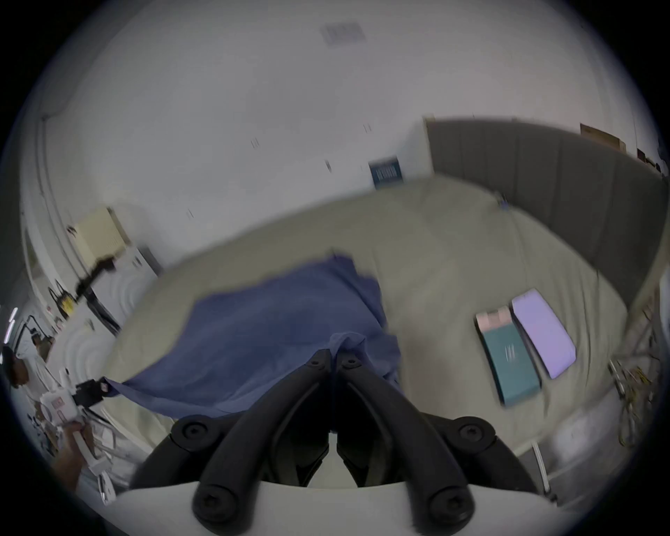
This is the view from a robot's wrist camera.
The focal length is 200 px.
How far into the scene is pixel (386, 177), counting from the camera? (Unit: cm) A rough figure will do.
107 centimeters.
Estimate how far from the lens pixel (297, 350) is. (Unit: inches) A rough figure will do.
12 inches.
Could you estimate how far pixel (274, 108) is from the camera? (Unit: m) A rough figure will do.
0.80 meters.
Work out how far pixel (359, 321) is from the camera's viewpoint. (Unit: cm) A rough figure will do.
31 centimeters.
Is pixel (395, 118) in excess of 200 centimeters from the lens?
No.
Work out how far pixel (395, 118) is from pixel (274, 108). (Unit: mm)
666 millimeters.
